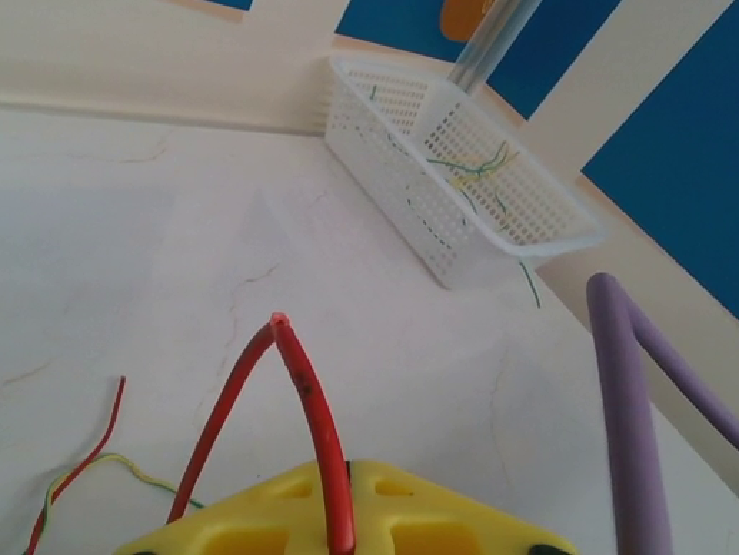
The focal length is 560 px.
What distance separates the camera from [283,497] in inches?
3.04

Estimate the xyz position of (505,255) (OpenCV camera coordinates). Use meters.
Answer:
(0.134, -0.022, 0.565)

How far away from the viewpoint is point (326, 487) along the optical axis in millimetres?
72

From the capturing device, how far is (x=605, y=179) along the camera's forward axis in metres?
0.76

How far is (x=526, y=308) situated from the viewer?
2.313ft

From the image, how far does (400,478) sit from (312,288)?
449mm

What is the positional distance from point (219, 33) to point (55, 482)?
18.64 inches

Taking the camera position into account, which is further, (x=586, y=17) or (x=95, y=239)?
(x=586, y=17)

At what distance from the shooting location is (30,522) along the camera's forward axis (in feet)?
0.92

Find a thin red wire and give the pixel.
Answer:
(305, 381)

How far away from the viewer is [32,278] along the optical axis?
38.2 cm

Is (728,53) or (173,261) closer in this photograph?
(173,261)

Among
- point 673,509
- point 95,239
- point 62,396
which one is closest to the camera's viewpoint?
point 62,396

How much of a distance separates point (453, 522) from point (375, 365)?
43.0cm

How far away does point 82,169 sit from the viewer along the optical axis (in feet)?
1.58

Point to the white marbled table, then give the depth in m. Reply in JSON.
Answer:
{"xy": [93, 222], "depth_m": 0.447}

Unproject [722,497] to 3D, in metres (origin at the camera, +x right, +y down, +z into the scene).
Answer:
(0.385, 0.240, 0.631)

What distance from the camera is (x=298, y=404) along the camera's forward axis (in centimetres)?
42.5

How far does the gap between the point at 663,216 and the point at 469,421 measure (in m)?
0.40
